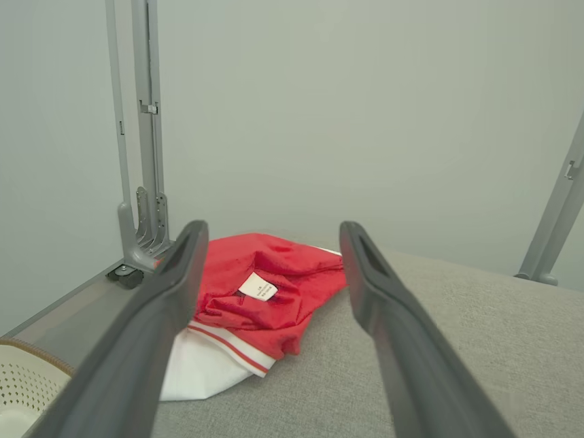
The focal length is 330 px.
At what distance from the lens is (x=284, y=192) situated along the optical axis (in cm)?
87.5

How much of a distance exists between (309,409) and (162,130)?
844mm

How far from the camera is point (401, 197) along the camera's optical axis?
79.8 cm

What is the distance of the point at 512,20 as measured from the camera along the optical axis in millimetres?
625

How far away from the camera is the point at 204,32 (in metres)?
0.78

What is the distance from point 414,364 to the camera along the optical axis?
0.226 feet

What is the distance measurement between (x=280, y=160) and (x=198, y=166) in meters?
0.25

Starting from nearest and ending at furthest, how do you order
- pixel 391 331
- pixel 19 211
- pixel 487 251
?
pixel 391 331 < pixel 19 211 < pixel 487 251

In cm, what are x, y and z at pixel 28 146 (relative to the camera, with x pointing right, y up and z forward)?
(-50.4, 13.9, 58.4)

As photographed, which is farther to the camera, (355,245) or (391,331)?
(355,245)

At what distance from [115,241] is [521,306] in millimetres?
885

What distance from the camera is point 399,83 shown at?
71.2cm

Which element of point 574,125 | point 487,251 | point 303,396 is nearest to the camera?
point 303,396

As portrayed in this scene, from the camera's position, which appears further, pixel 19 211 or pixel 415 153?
pixel 415 153

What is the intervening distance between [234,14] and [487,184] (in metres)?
0.68

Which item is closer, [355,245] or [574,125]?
[355,245]

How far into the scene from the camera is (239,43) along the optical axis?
0.77 m

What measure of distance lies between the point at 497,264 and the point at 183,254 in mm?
865

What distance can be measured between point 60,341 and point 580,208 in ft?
3.86

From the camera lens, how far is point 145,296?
2.94 inches

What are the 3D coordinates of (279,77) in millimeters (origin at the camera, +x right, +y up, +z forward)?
(-29, 331, 772)

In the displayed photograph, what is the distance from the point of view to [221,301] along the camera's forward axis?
11.77 inches

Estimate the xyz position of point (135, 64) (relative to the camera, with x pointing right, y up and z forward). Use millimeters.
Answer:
(-399, 395, 807)
